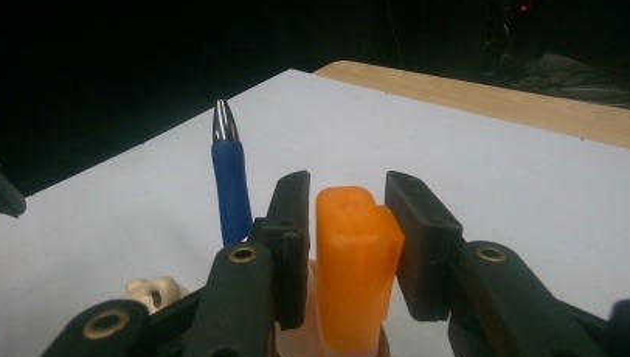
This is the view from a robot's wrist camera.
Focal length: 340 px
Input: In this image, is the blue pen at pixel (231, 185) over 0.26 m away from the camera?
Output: no
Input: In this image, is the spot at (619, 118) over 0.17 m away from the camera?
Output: yes
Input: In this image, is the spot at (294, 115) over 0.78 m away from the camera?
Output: no
